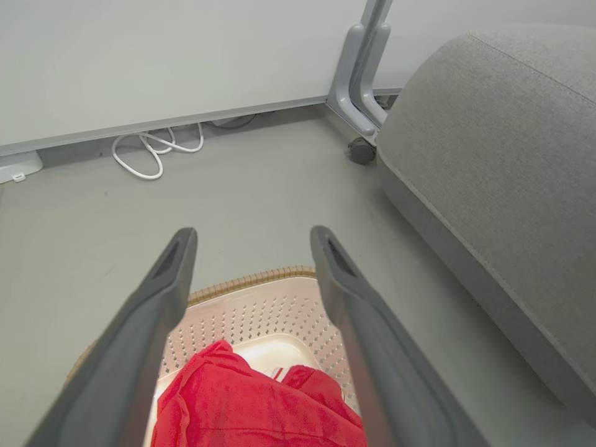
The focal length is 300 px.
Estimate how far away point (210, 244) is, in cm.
52.8
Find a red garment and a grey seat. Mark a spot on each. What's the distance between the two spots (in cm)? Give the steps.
Red garment: at (226, 405), depth ~ 31.6 cm
Grey seat: at (518, 162), depth ~ 34.6 cm
Difference in the image plane ~ 43.0 cm
Depth difference = 34.6 - 31.6 = 3.0 cm
Distance = sqrt(difference in the image plane**2 + depth difference**2) = sqrt(43.0**2 + 3.0**2) = 43.1 cm
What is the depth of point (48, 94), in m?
0.484
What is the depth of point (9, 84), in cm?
44.8
